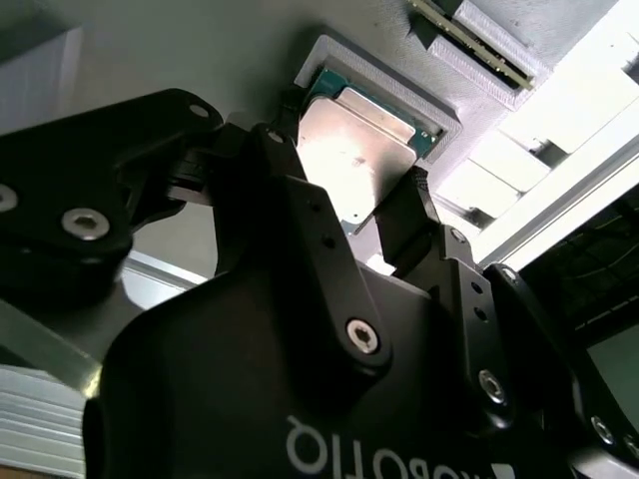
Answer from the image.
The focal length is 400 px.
how far is point [319, 151] from point [529, 233] in real life
11.6 cm
Check which of point [172, 168] and point [585, 108] is farther from the camera.
point [585, 108]
Point [565, 260] vs point [327, 199]: is the first one nearer the camera? Write 1 for yes and 0 for no.
0
What's the depth of point [529, 233] in this frame?
19.1 cm
Point [65, 90] closer than 18 cm to the lens? Write 1 for yes and 0 for no.
1
distance point [585, 108] and point [327, 199]
12.0 cm
Can you tell how far point [319, 151] is from the camera?
14.3 cm
